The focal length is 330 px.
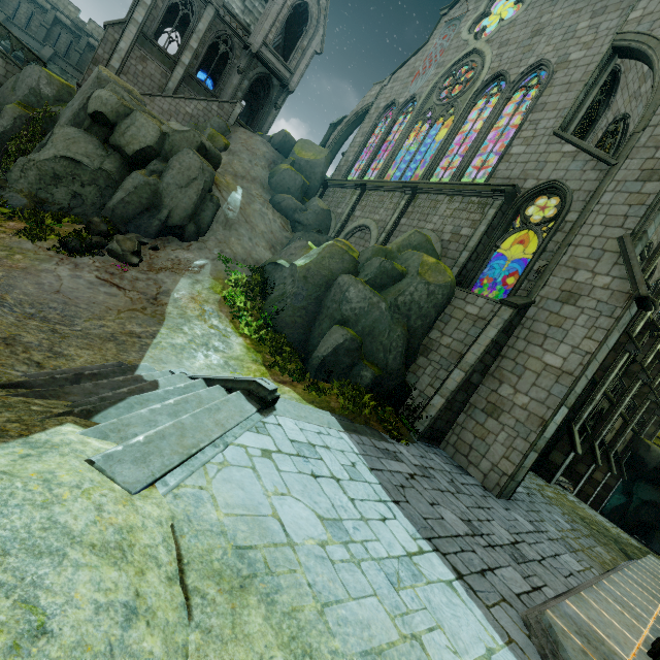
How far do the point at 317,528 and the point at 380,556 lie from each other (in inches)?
40.3

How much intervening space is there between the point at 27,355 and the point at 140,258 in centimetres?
740

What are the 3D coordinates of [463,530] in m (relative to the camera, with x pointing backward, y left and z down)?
(-6.88, -2.78, 4.18)

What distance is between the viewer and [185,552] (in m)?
3.08

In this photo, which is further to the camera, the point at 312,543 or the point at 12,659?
the point at 312,543

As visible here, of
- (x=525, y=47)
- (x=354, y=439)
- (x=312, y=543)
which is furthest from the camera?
(x=525, y=47)

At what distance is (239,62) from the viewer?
26656 millimetres

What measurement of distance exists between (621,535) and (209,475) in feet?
72.6

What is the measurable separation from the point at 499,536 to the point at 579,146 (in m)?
14.3

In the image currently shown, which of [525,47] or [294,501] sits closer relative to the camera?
[294,501]

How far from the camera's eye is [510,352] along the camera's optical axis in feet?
39.2

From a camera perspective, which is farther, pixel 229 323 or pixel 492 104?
pixel 492 104

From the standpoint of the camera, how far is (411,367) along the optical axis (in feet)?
45.3

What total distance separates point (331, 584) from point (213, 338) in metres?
8.81

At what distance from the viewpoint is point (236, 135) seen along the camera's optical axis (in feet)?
80.5

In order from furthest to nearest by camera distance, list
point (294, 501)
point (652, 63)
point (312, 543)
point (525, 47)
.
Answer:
point (525, 47) > point (652, 63) > point (294, 501) > point (312, 543)

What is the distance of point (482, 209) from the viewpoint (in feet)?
49.2

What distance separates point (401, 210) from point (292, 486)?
16.9 m

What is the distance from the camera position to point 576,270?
37.4 ft

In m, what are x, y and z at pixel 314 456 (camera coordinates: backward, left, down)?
(-6.27, 0.30, 2.40)

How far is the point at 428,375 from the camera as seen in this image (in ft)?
43.0

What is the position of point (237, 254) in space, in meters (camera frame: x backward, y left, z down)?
(-15.98, 4.47, -3.67)

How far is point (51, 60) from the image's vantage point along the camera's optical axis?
31.7m
